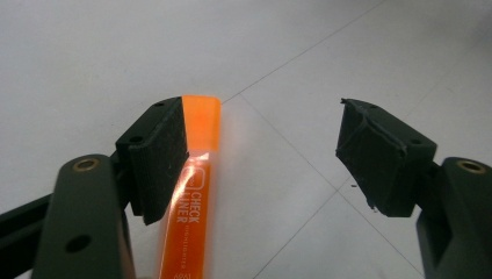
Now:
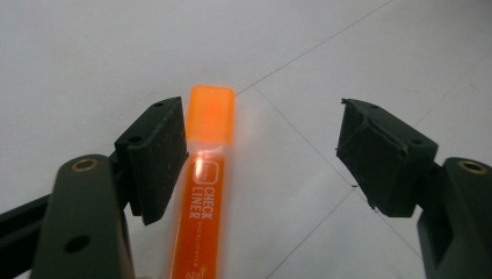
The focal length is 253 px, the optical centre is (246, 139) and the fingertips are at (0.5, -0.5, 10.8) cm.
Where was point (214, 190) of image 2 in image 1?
[200, 194]
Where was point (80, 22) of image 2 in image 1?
[73, 36]
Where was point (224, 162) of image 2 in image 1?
[210, 168]
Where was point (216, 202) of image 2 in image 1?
[203, 207]
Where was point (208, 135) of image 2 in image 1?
[195, 142]
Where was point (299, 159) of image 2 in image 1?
[285, 164]
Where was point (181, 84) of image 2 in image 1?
[170, 94]
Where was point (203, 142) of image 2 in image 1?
[191, 149]
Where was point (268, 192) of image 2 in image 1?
[254, 196]
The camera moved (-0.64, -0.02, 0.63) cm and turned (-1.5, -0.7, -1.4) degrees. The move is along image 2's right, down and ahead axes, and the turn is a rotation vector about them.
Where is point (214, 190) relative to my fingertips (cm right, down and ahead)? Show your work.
Match in image 1: (200, 194)
Lens distortion: small
With the camera's turn undone = (200, 194) rotated by (1.5, 0.7, 1.4) degrees = (202, 186)
Shift in x = 202 - 214 = -12 px
Pixels from centre = 202 - 246 = -44 px
Depth = (focal length * move right - pixels from centre * move ahead) / shift = (253 * (-0.64) - (-44) * 0.63) / (-12) = (-161.92 - (-27.72)) / (-12) = -134.2 / (-12) = 11.2 cm
Right of the camera = (x - centre x) * depth / focal length = (214 - 246) * 11.2 / 253 = -1.4 cm
Down from the camera = (y - centre y) * depth / focal length = (190 - 139) * 11.2 / 253 = 2.3 cm
From the fingertips = (right, down, depth) - fingertips = (-1.4, 2.3, 11.2) - (0.5, -0.5, 10.8) = (-1.9, 2.8, 0.4) cm
Would closing now pinch that exact spot? no
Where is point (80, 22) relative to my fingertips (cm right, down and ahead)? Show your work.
Match in image 1: (73, 36)
Lens distortion: small
With the camera's turn undone = (73, 36) rotated by (1.5, 0.7, 1.4) degrees = (78, 25)
Shift in y = 25 - 22 = 3 px, too small to triangulate
Depth by eye: about 17.8 cm
Right of the camera = (x - centre x) * depth / focal length = (80 - 246) * 17.8 / 253 = -11.7 cm
Down from the camera = (y - centre y) * depth / focal length = (22 - 139) * 17.8 / 253 = -8.2 cm
From the fingertips = (right, down, depth) - fingertips = (-11.7, -8.2, 17.8) - (0.5, -0.5, 10.8) = (-12.2, -7.7, 7.0) cm
Would closing now pinch that exact spot? no
